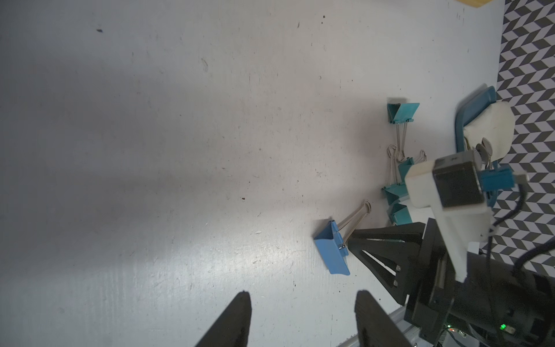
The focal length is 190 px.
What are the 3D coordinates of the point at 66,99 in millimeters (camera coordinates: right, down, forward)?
(-129, -46, 111)

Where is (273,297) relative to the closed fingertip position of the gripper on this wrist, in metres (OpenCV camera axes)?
(-0.021, 0.054, 0.100)

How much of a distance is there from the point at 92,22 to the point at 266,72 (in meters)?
0.111

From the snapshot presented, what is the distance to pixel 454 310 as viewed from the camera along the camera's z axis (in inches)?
6.74

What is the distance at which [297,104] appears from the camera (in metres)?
0.194

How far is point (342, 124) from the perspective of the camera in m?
0.230

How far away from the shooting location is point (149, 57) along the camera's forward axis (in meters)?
0.129

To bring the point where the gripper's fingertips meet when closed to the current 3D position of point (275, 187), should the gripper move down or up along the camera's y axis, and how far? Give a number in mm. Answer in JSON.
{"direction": "up", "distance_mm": 49}

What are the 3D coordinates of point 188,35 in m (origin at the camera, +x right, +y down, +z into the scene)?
(-0.076, -0.102, 0.140)

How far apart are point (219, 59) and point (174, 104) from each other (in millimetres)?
49

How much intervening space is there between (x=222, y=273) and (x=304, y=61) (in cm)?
20.4

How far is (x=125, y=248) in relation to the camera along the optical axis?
12.9cm

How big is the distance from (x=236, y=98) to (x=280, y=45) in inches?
2.63

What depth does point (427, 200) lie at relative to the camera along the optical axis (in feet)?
0.501

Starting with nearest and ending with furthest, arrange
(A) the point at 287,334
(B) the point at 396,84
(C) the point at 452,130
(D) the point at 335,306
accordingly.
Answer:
(A) the point at 287,334 < (D) the point at 335,306 < (B) the point at 396,84 < (C) the point at 452,130

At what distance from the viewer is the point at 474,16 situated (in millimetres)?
417

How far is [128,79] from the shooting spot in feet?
0.407

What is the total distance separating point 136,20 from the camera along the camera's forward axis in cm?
12.4

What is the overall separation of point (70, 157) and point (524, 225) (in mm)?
913

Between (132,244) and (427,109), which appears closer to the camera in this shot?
(132,244)

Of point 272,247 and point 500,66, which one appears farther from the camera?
point 500,66

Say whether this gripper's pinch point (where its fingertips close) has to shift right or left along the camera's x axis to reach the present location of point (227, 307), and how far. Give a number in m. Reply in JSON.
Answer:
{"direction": "left", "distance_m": 0.028}

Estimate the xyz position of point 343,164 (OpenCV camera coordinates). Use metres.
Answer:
(0.061, -0.025, 0.236)

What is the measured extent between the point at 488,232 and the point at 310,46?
0.711 ft

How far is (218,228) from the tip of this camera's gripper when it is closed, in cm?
9.3

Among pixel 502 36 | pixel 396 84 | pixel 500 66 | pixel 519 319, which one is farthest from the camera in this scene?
pixel 500 66
